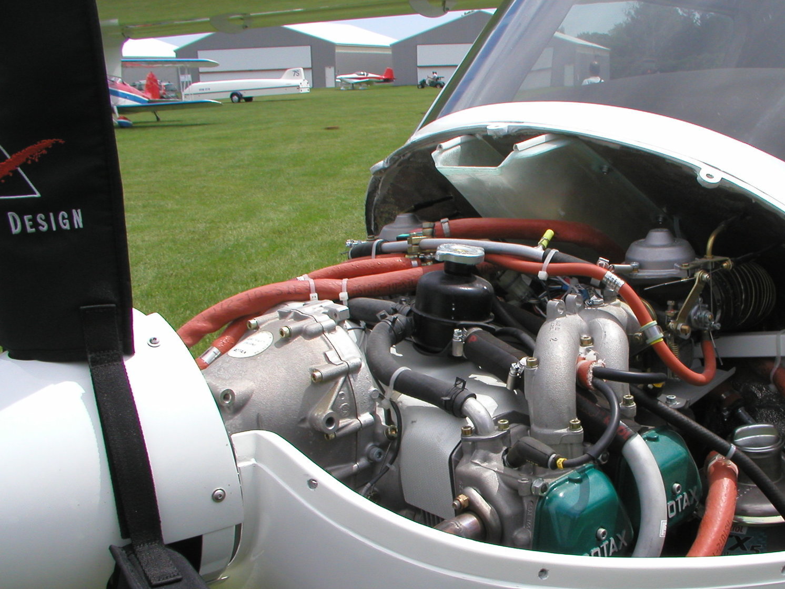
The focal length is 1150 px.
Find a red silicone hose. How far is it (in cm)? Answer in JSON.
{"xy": [296, 292], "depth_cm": 128.3}
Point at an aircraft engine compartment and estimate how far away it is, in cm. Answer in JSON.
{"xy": [592, 363], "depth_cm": 116.2}
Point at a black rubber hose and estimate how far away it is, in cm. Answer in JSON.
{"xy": [732, 456], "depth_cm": 118.3}
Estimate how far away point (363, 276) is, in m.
1.366
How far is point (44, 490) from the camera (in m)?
0.972
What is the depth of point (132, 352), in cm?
102.0
